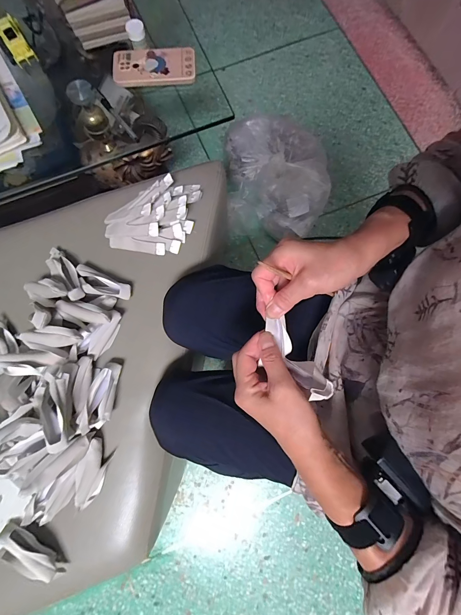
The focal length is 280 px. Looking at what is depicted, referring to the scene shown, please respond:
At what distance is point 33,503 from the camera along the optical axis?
43.6 centimetres

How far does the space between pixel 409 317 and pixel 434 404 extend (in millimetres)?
99

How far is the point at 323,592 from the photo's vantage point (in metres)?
0.730

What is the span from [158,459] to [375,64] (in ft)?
5.354

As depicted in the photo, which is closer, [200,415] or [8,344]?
[200,415]

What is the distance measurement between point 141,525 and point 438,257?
1.869 ft

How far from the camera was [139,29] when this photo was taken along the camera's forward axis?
552 mm

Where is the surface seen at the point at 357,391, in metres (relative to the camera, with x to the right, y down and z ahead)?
(0.161, 0.107, 0.361)

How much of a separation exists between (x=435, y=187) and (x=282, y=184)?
1.999 ft

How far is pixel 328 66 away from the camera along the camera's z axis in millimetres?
1186

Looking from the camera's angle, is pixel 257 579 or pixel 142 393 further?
pixel 257 579

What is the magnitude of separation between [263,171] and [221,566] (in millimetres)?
1117

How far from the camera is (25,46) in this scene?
54.3cm

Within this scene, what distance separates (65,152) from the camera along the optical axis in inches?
37.33

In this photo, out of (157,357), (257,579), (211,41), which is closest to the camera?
(157,357)

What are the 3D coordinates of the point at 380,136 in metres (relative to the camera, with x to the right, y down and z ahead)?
(0.569, -0.649, 1.083)

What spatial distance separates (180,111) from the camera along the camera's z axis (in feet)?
3.461

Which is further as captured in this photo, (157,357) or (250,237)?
(250,237)

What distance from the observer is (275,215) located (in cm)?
89.2

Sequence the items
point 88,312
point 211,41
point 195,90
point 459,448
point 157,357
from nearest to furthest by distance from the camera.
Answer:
point 459,448 → point 88,312 → point 157,357 → point 195,90 → point 211,41

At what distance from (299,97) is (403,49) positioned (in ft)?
1.894

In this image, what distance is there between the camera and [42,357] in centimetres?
43.1

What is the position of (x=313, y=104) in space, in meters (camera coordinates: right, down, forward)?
(0.324, -0.792, 1.113)
